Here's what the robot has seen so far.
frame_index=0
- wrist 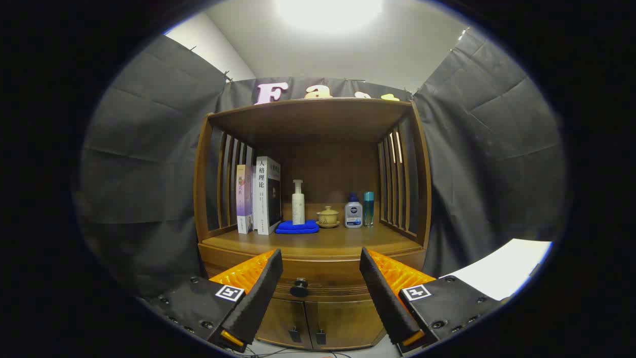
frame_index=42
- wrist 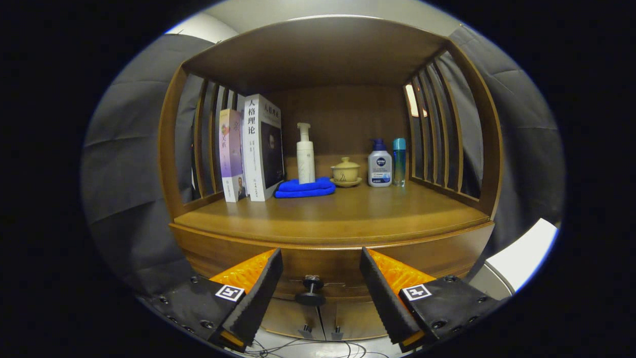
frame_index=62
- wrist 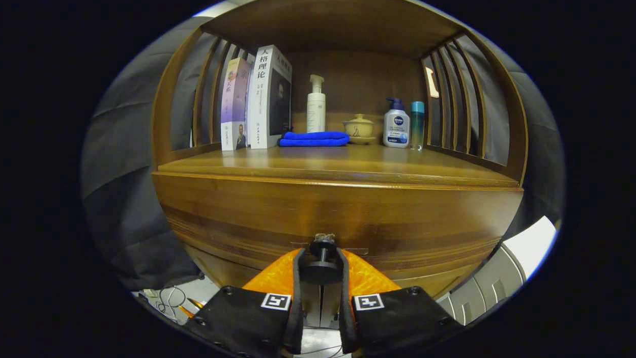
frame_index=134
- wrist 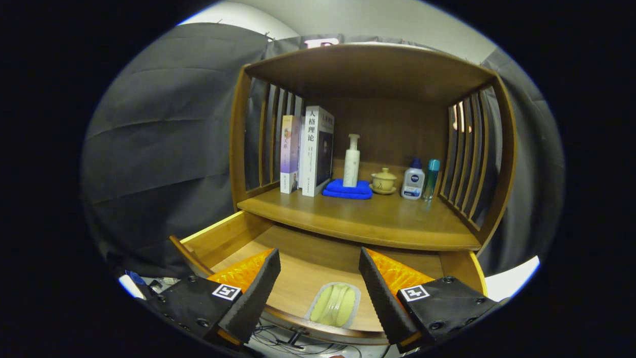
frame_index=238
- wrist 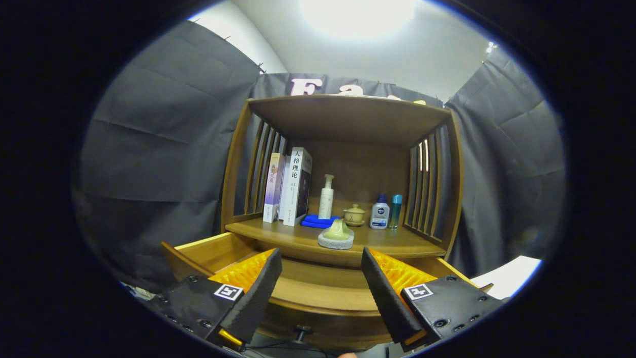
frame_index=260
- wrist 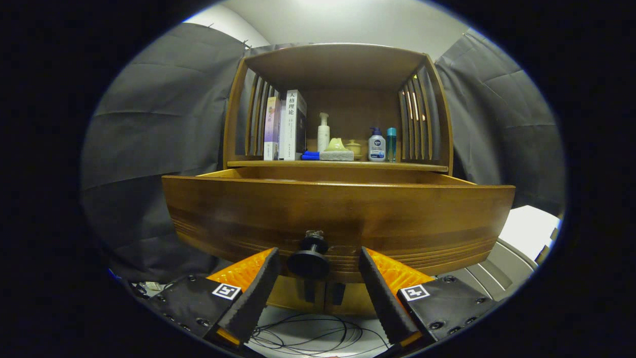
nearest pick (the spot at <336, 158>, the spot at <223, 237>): the spot at <223, 237>
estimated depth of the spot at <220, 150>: 85.3 cm
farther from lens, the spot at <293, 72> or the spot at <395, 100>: the spot at <395, 100>
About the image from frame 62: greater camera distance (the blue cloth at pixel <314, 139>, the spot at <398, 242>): the blue cloth at pixel <314, 139>
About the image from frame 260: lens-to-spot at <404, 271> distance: 8.5 cm
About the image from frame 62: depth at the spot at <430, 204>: 11.7 cm
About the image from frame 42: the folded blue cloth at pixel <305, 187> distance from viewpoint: 35.9 cm
